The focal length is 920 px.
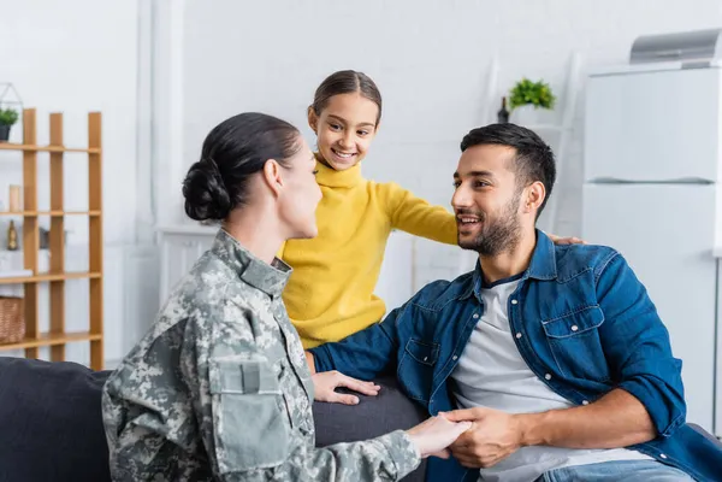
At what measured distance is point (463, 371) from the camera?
2.17 metres

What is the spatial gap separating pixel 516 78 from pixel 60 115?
2497 mm

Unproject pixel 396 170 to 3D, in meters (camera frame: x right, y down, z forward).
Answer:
(0.20, -0.39, 5.13)

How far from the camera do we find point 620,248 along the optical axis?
4.09 meters

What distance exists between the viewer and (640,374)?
190 cm

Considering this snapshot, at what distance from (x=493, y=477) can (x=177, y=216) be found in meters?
4.31

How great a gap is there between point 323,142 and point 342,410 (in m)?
0.82

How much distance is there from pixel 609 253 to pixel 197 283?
3.39 feet

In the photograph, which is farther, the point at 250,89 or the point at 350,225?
the point at 250,89

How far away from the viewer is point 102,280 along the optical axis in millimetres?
5363

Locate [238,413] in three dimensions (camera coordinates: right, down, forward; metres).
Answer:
(-0.18, 0.26, 1.38)

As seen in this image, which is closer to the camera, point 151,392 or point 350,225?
point 151,392

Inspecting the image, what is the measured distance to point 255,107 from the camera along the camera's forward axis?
5695 mm

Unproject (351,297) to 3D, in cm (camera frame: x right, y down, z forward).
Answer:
(-2, 15, 252)

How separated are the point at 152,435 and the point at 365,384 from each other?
744 millimetres

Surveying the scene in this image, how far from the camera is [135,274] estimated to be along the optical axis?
19.6ft

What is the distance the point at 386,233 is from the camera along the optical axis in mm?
2693

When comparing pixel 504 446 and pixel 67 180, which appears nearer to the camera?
pixel 504 446

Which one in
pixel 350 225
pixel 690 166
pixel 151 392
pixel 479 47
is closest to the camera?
pixel 151 392

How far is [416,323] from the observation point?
7.52ft

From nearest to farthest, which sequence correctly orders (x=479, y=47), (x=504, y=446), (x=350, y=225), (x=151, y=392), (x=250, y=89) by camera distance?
(x=151, y=392), (x=504, y=446), (x=350, y=225), (x=479, y=47), (x=250, y=89)

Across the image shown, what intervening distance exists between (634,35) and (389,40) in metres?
1.37

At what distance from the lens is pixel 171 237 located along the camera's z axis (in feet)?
18.4
